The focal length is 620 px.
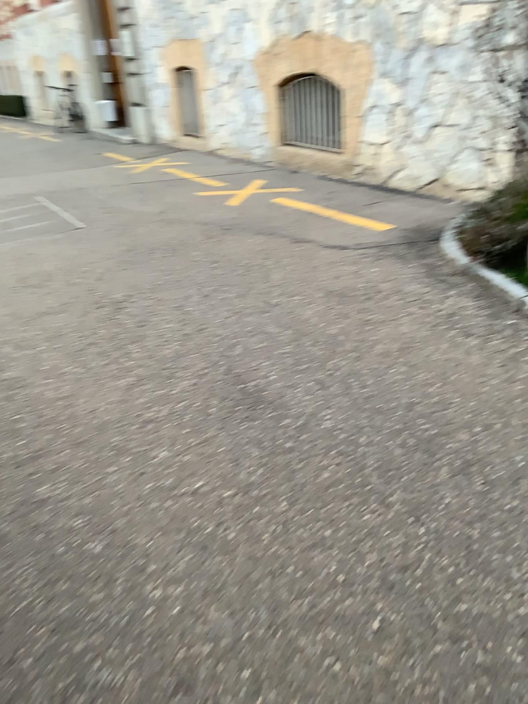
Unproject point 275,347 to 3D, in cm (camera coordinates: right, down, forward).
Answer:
(6, -2, 307)

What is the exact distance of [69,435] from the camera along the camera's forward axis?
2539 mm

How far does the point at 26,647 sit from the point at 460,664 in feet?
3.57

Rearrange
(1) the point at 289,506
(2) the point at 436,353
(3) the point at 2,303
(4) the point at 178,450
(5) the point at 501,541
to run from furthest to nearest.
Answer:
(3) the point at 2,303 → (2) the point at 436,353 → (4) the point at 178,450 → (1) the point at 289,506 → (5) the point at 501,541

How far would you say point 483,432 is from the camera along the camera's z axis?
88.4 inches

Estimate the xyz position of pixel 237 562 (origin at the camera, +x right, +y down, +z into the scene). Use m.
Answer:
(-0.08, 0.61, 1.81)

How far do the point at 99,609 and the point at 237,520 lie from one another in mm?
481

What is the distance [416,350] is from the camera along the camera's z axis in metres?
2.86

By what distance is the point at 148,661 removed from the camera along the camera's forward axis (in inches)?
60.7

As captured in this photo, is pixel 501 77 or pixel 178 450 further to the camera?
pixel 501 77

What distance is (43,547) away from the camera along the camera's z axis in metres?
1.96

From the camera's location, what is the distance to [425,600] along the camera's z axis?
1.62 meters

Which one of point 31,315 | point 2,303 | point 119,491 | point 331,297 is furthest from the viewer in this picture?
point 2,303

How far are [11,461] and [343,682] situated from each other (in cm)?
156

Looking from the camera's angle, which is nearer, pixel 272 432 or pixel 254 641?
pixel 254 641

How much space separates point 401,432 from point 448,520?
483 mm

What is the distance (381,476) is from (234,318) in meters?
1.61

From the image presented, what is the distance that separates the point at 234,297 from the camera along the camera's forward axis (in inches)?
148

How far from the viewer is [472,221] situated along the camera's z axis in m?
3.72

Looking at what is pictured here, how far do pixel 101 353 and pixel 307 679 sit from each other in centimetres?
216

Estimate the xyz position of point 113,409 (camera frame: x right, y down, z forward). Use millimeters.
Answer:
(-654, 249, 2699)

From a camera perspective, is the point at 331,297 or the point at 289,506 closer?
the point at 289,506

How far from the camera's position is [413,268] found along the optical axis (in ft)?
12.7
